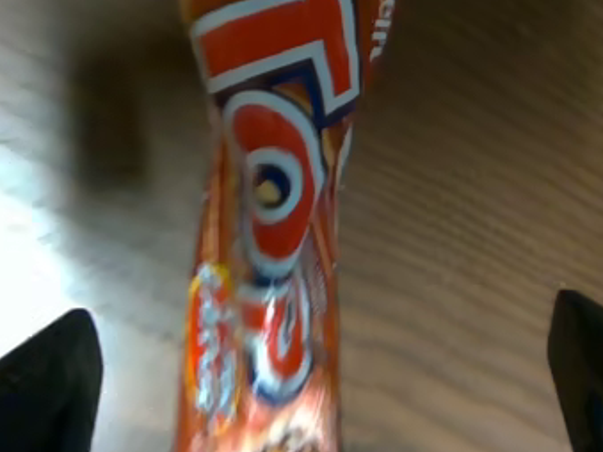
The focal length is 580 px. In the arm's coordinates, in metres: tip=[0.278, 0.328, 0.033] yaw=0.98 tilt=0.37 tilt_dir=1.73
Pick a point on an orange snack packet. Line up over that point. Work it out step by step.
Orange snack packet: at (273, 180)
Where the gripper would land: (291, 317)
Error right in the image ~ -0.004 m
Error up in the image ~ 0.027 m
Image right, in the arm's axes = (cos(yaw), sin(yaw)) = (cos(0.98), sin(0.98)) = (0.557, 0.830)
Image up, in the arm's axes = (-sin(yaw), cos(yaw)) = (-0.830, 0.557)
Move = error right * image right + error up * image up = -0.004 * (0.557, 0.830) + 0.027 * (-0.830, 0.557) = (-0.025, 0.012) m
Target = tip + move = (0.278, 0.328) + (-0.025, 0.012) = (0.253, 0.340) m
Length of the move = sqrt((-0.025)**2 + 0.012**2) = 0.028 m
Already lined up (within 0.02 m)? 0.028 >= 0.02, so no
